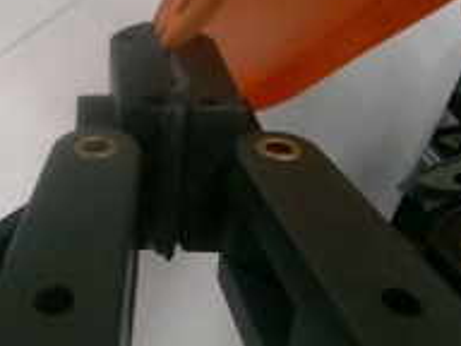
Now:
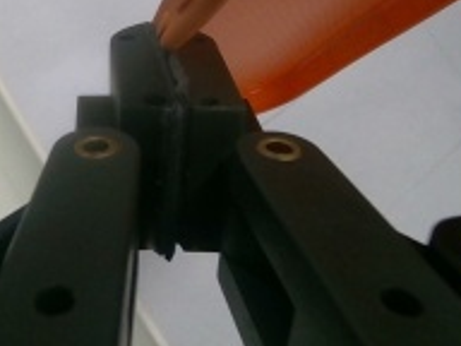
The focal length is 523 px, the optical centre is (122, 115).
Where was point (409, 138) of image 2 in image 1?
hidden
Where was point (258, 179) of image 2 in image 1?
on the gripper
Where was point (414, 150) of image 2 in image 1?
hidden
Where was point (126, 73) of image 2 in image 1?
on the gripper
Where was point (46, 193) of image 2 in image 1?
on the gripper
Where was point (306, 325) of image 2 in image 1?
on the gripper
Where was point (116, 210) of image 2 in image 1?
on the gripper
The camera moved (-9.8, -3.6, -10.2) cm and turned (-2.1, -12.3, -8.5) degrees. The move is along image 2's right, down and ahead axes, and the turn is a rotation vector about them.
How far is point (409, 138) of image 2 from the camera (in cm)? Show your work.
Match in image 1: hidden, so can't triangulate
Estimated depth ≈ 35.3 cm
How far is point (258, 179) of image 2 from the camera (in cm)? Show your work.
Match in image 1: it moves with the camera, so can't triangulate
Estimated depth ≈ 7.4 cm
